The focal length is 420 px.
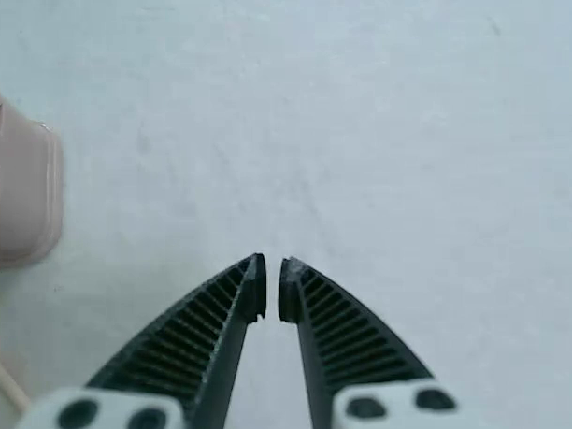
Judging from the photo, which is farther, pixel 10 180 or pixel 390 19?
pixel 390 19

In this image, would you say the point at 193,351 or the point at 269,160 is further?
the point at 269,160

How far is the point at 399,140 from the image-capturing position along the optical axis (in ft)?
0.70

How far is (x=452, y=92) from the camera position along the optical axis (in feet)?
0.72

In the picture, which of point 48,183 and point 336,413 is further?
point 48,183

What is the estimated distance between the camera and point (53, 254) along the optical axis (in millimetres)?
196

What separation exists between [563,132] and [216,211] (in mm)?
178

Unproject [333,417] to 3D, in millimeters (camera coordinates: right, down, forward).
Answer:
(8, 36, 76)

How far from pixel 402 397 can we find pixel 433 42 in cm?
20.4

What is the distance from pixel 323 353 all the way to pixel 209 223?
0.389 ft

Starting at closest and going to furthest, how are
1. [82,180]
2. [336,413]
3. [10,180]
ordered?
[336,413], [10,180], [82,180]

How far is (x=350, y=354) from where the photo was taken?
0.306ft

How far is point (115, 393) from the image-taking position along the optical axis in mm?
78

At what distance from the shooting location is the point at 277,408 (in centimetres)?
18.1

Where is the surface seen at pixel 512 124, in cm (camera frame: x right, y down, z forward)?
(11.4, -4.5, 21.7)

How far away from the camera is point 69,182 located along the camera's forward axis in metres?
0.20

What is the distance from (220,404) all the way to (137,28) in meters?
0.20

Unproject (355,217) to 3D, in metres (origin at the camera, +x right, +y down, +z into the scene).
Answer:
(0.033, 0.001, 0.203)

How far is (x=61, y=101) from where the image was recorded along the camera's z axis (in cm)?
21.6

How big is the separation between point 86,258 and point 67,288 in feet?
0.05

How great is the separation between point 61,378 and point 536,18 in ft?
0.98

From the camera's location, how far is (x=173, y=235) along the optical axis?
0.20 metres

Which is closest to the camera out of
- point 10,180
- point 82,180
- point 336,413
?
point 336,413
